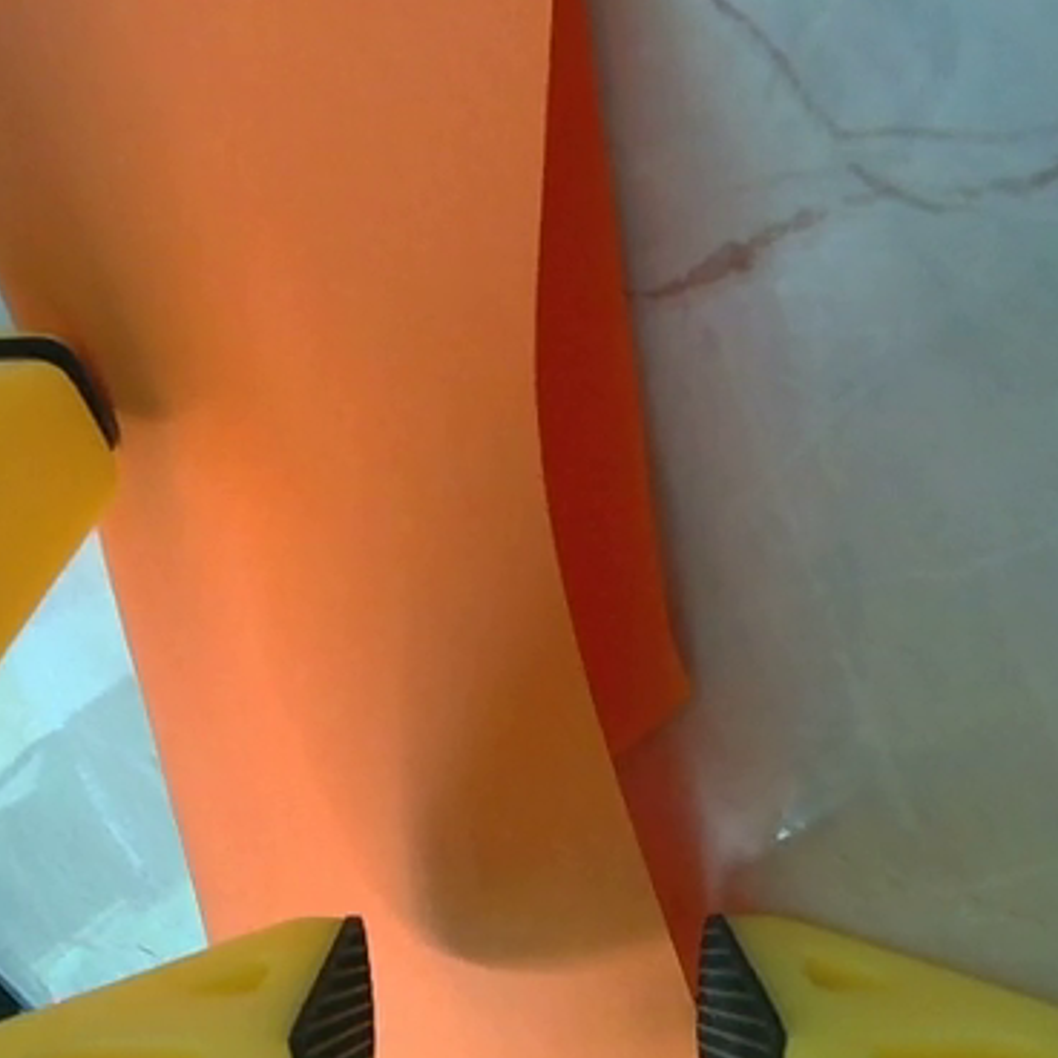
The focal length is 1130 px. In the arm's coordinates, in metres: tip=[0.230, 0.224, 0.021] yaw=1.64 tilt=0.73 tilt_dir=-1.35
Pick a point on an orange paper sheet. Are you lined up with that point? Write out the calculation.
Orange paper sheet: at (231, 96)
Going straight down, the gripper lands at: (614, 894)
Error right in the image ≈ -0.040 m
Error up in the image ≈ 0.062 m
Image right, in the arm's axes = (cos(yaw), sin(yaw)) = (cos(1.64), sin(1.64)) = (-0.069, 0.998)
Image up, in the arm's axes = (-sin(yaw), cos(yaw)) = (-0.998, -0.069)
Move = error right × image right + error up × image up = -0.040 × (-0.069, 0.998) + 0.062 × (-0.998, -0.069) = (-0.059, -0.044) m
Goal = tip + move = (0.230, 0.224) + (-0.059, -0.044) = (0.171, 0.180) m
Distance to move = √((-0.059)² + (-0.044)²) = 0.074 m
Lined up (within 0.02 m)? 0.074 ≥ 0.02, so no
